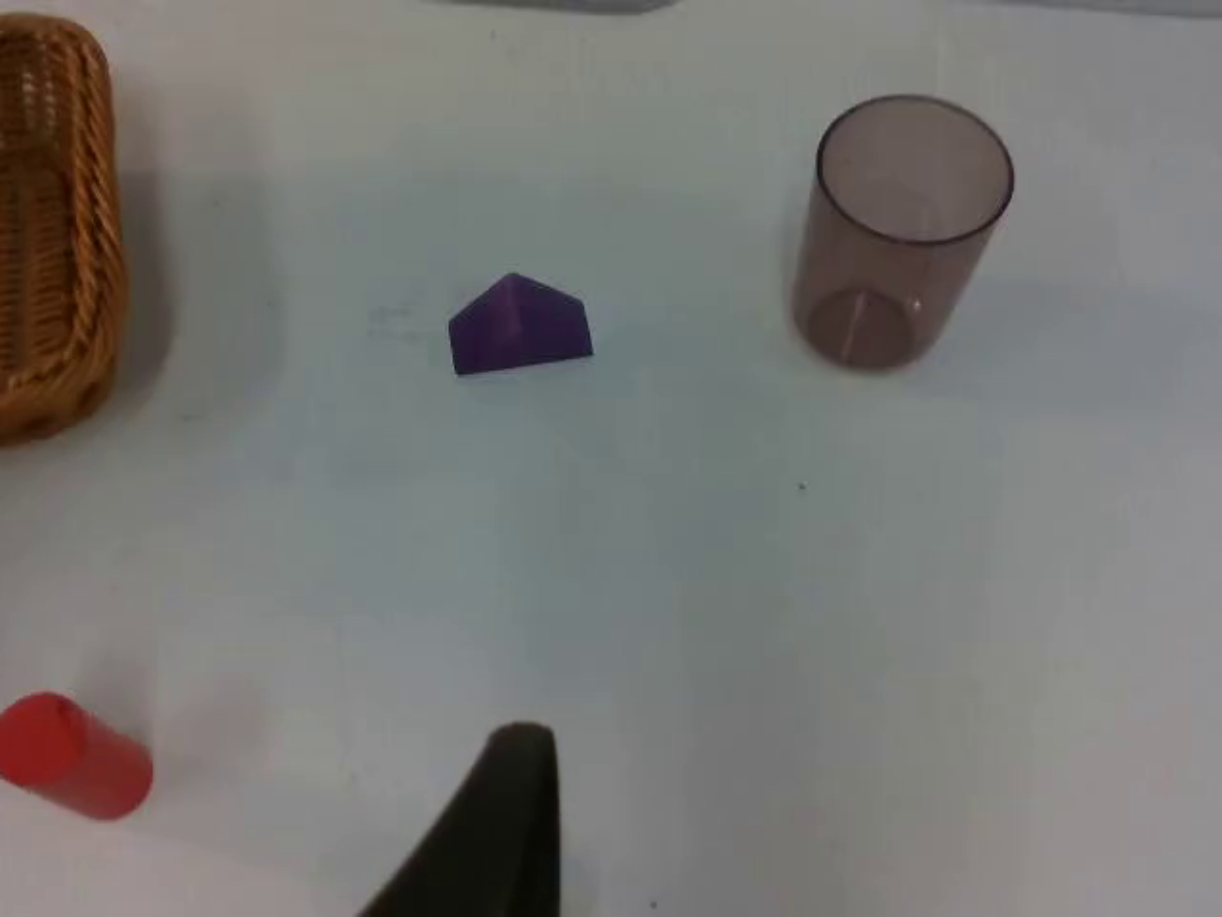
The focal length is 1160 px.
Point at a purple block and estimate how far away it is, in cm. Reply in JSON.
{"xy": [518, 327], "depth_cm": 46.6}
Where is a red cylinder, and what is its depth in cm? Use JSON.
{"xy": [71, 757], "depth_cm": 35.8}
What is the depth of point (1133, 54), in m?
0.567
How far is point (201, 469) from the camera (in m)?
0.471
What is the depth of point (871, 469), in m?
0.467
